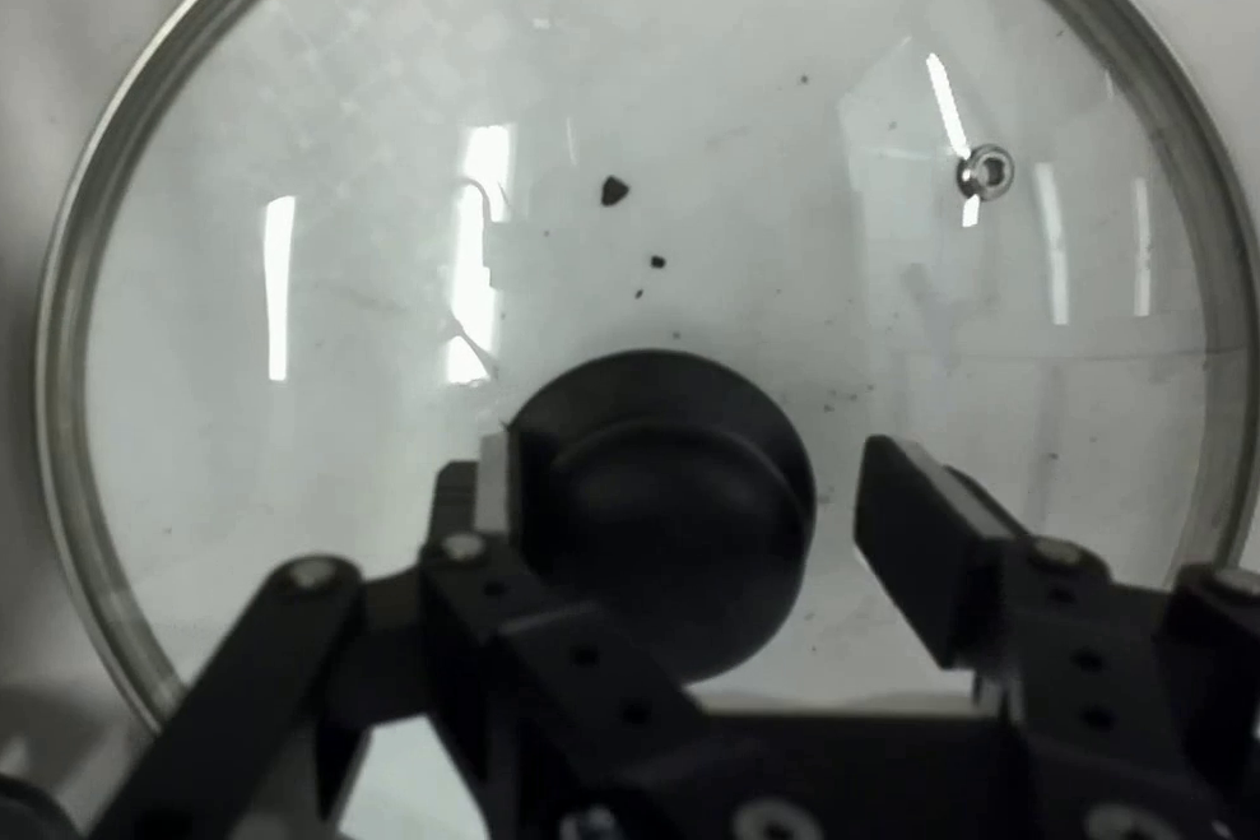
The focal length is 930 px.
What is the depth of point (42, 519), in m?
0.214
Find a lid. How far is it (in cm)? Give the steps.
Position in the image: (816, 153)
Edge pixels: (42, 325), (1257, 293)
Size in the image = sqrt((1257 - 42)^2 + (325 - 293)^2) = 1215 px
Physical size ≈ 23.9 cm
Depth = focal length * physical size / size in the image = 930 * 23.9 / 1215 = 18.3 cm
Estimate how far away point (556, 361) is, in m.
0.197
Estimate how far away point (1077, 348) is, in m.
0.183
